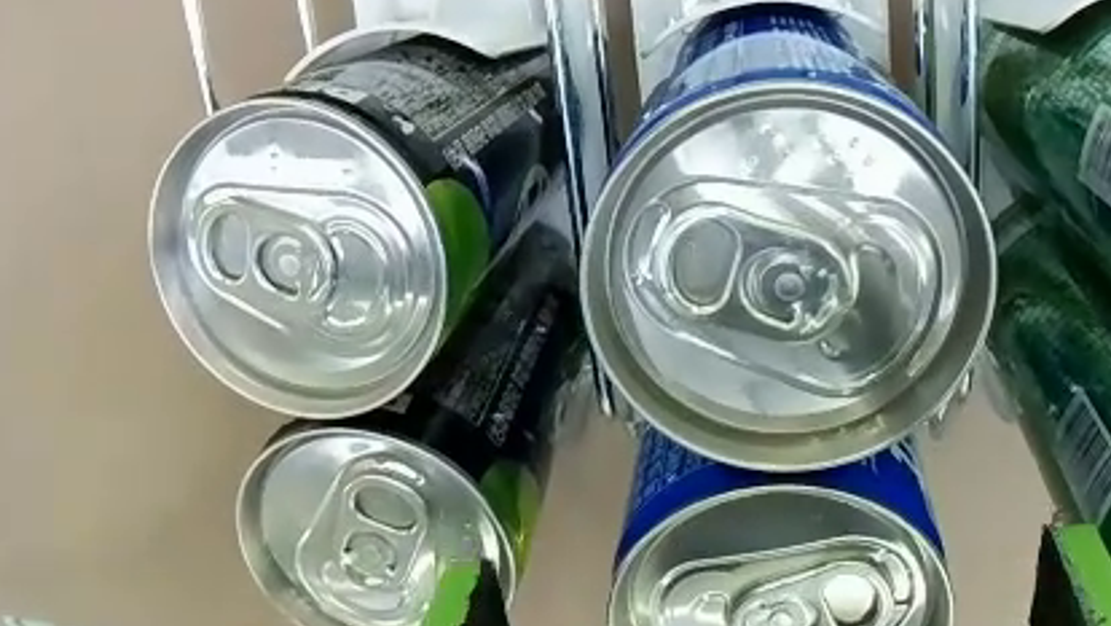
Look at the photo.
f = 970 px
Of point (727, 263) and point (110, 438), point (727, 263) is higher.
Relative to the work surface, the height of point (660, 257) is 14.1 cm.
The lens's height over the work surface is 25.3 cm.
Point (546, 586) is 0.0 cm above the work surface.
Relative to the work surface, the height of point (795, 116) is 13.7 cm.
